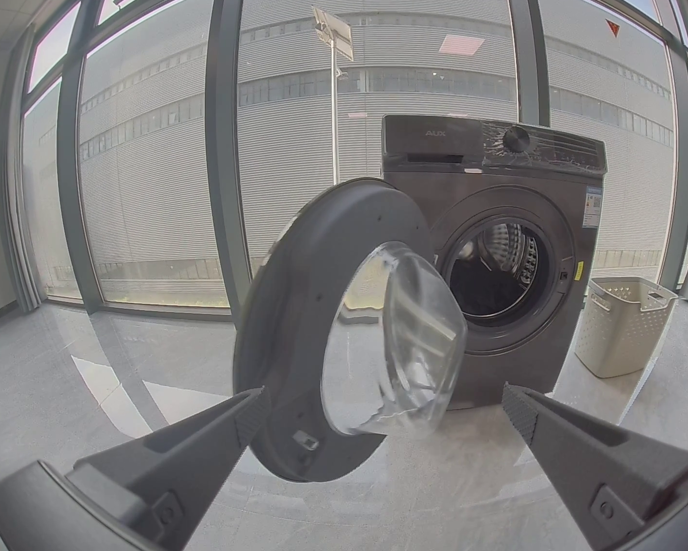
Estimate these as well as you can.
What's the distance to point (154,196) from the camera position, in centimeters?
126.0 centimeters from the camera.
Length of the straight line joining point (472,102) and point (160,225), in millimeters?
They're about 1785 millimeters apart.
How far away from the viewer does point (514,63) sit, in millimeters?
Estimated at 788 millimeters.
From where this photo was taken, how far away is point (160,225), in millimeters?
About 1317 millimeters.
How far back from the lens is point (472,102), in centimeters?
Estimated at 90.0 centimeters.
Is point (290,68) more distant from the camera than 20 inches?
yes
